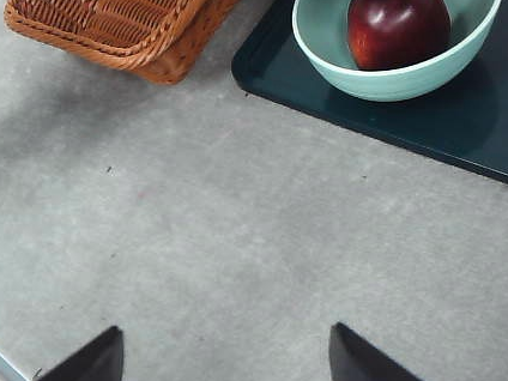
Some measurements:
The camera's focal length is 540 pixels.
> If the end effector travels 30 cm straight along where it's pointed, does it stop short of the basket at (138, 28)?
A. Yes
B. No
A
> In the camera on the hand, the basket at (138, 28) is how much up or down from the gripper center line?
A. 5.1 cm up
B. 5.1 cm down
A
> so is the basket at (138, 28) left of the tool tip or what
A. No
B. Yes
B
